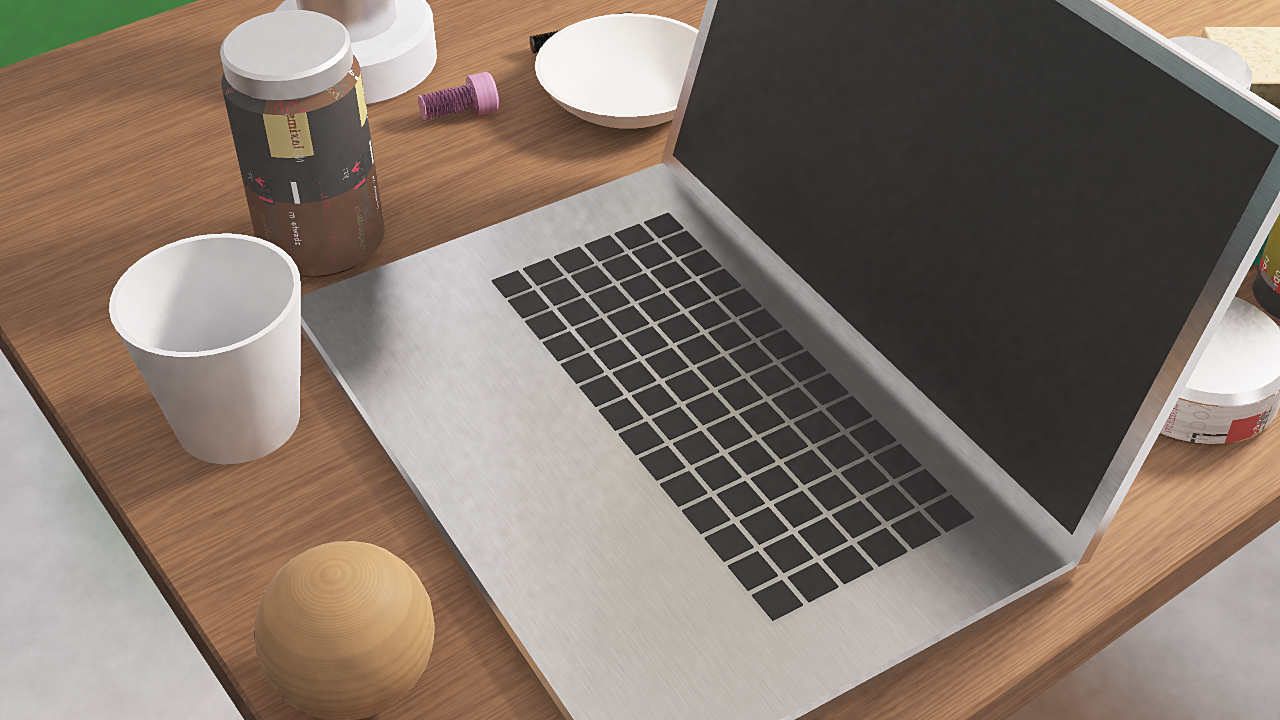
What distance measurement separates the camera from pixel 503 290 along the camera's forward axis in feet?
2.74

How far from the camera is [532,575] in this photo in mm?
697

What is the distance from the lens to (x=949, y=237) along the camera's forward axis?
2.421 feet

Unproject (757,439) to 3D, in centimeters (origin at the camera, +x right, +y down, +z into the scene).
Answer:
(5.6, 3.8, 75.7)

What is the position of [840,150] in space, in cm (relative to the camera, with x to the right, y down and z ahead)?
(10.0, -10.5, 79.2)

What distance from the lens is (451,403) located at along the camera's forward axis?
0.78 m

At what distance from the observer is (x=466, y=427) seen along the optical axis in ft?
2.51

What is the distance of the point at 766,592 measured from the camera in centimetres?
68.8

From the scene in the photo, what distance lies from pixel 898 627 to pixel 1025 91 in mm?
239

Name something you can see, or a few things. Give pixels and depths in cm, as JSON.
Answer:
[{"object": "bolt", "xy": [462, 98], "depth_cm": 96.1}, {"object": "ball", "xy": [344, 630], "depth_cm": 61.1}]

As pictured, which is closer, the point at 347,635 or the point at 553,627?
the point at 347,635

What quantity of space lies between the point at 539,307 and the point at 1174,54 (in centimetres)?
34.4

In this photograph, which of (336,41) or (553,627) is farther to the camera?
(336,41)

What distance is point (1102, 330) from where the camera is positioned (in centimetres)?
67.2

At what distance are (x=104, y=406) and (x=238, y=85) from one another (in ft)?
0.57

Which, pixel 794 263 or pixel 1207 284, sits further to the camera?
pixel 794 263

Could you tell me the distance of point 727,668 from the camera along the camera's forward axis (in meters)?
0.66

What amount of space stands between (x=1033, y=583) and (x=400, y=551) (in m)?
0.28
